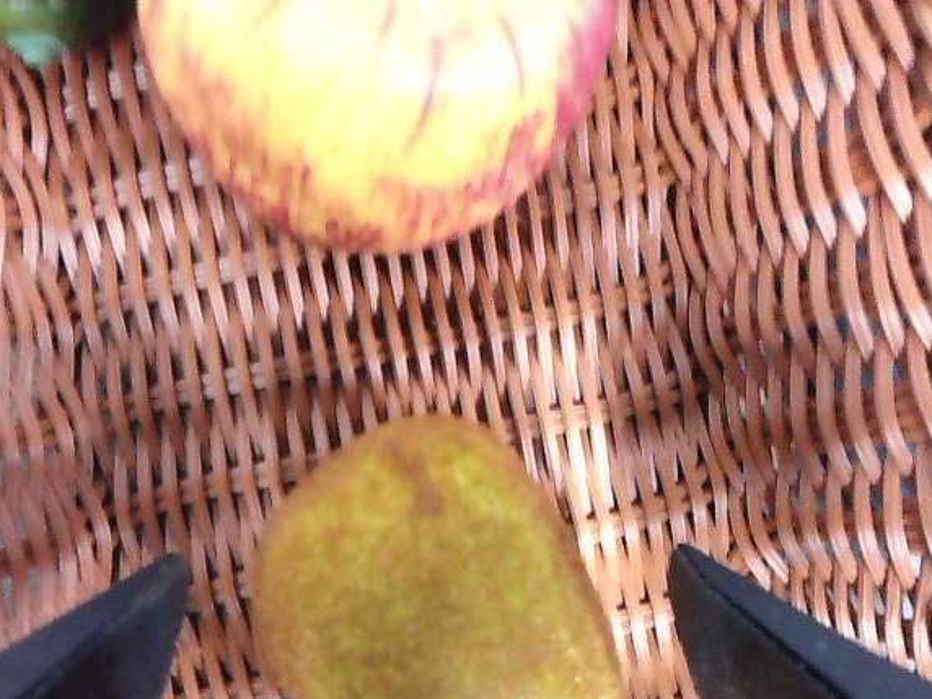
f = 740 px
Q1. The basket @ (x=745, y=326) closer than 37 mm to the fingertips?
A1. No.

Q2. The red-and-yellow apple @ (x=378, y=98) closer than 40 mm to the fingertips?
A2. No.

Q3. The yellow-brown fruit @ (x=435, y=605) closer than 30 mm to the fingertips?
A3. Yes.

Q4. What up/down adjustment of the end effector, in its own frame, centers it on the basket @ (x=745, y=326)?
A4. Up by 32 mm.

